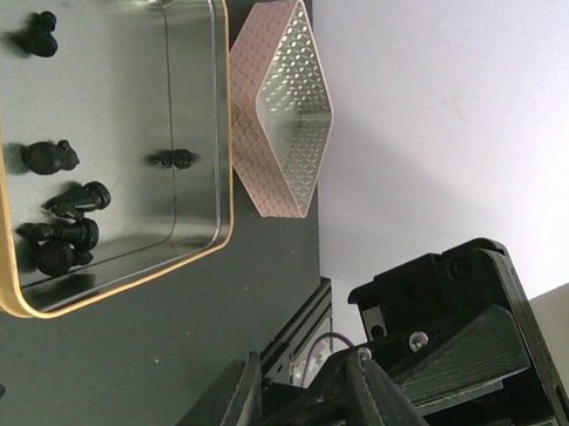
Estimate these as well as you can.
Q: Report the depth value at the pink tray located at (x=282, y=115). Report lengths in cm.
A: 58.4 cm.
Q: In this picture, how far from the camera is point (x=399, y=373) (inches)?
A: 4.4 in.
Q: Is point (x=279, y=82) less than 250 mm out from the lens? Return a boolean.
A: False
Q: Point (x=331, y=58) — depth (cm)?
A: 71.3 cm.
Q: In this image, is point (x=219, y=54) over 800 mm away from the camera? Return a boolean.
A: False
